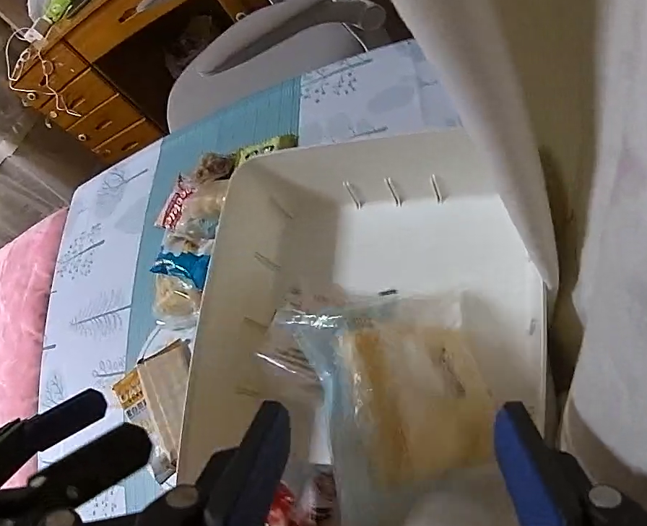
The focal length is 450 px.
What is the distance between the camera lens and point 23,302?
0.901 metres

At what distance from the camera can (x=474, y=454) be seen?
261 mm

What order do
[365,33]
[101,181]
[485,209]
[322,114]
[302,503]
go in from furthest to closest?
[365,33]
[101,181]
[322,114]
[485,209]
[302,503]

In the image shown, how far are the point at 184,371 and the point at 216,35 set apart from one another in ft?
5.191

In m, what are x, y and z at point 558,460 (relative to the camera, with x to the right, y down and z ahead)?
(0.053, 0.046, 0.084)

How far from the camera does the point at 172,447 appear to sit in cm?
37.6

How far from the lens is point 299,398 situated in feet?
1.202

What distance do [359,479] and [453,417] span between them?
0.074 m

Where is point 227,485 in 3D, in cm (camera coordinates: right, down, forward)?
(-2.2, 4.7, 8.5)

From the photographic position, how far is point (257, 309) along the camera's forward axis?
0.389m

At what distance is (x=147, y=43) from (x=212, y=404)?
1.674 m

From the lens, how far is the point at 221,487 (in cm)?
8.4

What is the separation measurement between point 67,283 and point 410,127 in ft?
1.779

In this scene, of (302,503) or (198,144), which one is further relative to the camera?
(198,144)

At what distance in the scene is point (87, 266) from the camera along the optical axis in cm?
59.5

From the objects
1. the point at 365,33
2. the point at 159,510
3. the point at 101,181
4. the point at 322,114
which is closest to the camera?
the point at 159,510

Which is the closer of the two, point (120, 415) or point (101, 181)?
point (120, 415)

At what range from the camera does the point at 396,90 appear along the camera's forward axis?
1.513 ft

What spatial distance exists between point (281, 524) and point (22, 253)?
42.31 inches

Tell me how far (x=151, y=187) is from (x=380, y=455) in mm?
487

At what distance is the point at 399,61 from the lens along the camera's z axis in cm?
47.9

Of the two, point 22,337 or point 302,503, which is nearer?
point 302,503

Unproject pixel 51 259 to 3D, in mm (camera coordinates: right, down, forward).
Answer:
(-652, -21, 913)
